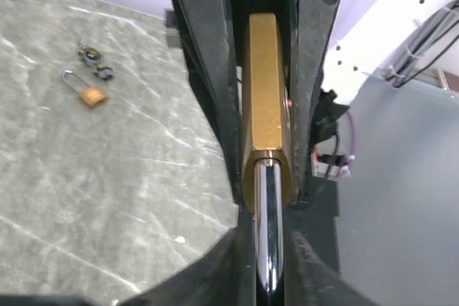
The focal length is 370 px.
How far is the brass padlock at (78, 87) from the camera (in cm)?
56.2
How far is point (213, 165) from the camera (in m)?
0.55
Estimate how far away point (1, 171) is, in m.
0.44
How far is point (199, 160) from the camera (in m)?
0.54
